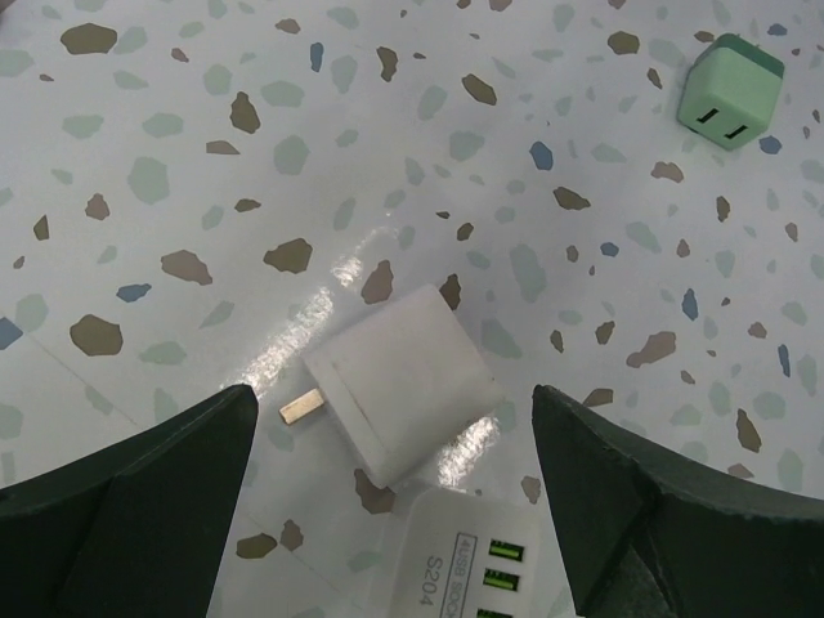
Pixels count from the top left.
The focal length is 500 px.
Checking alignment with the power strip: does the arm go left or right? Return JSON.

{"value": "right"}

